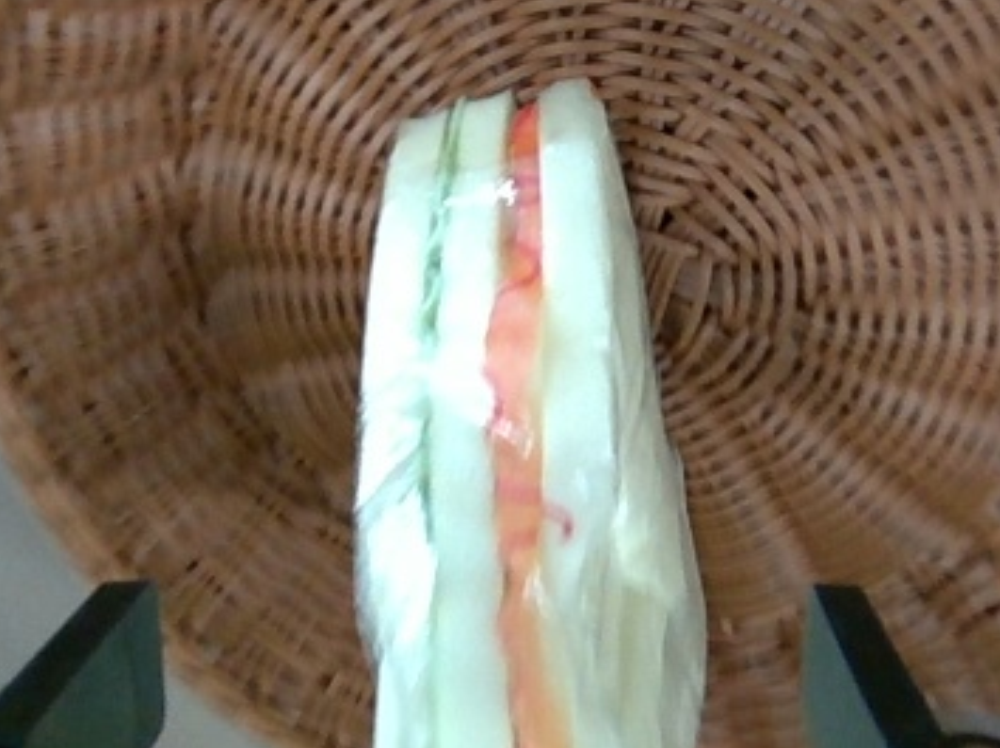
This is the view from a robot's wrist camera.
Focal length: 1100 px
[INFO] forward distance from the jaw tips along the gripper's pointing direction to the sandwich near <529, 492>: 1 inch.
